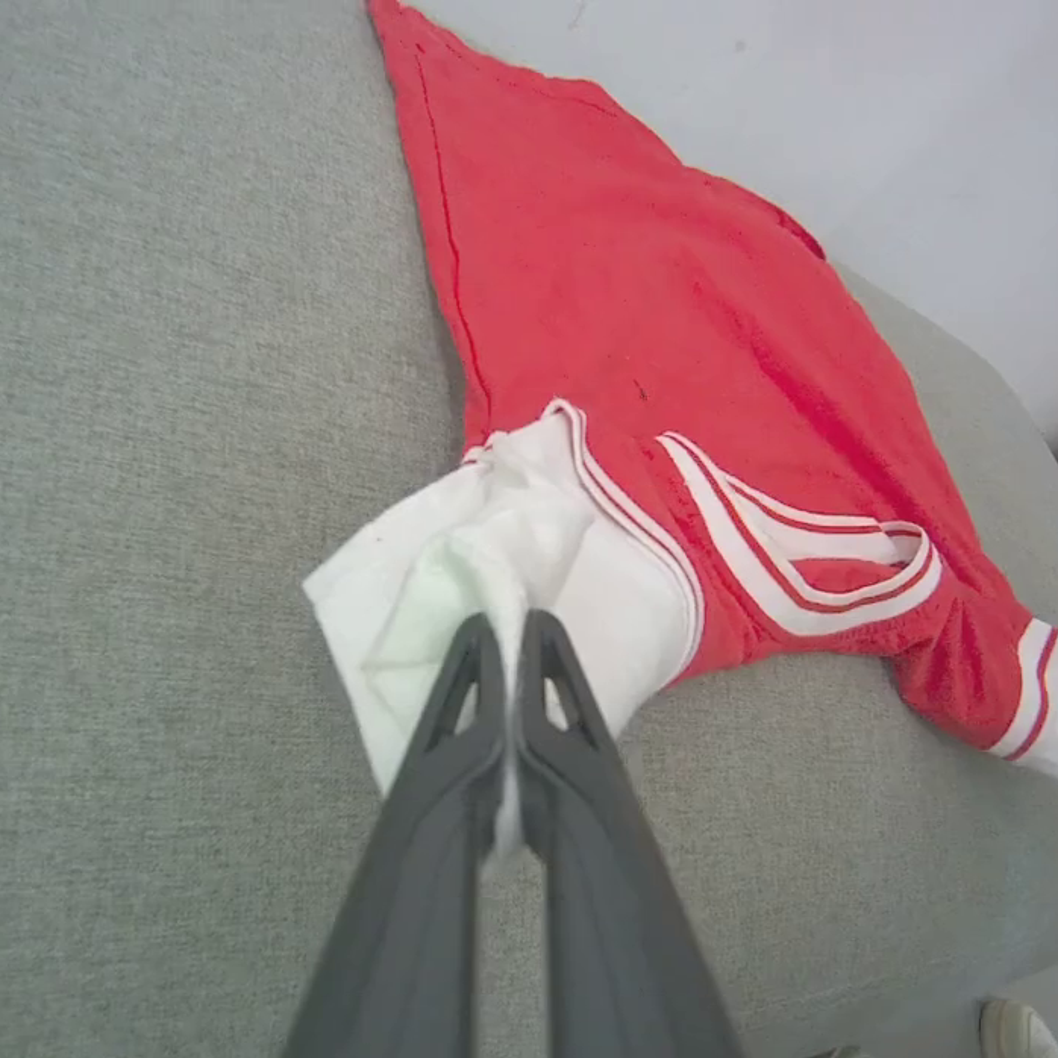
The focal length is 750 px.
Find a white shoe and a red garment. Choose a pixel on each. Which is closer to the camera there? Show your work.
White shoe: pixel (1029, 1048), depth ≈ 74.6 cm
Red garment: pixel (652, 313), depth ≈ 31.3 cm
Depths: 31.3 < 74.6
Closer to the camera: red garment
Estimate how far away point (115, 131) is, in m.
0.22
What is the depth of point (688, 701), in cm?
25.8
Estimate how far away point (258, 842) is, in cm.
17.1
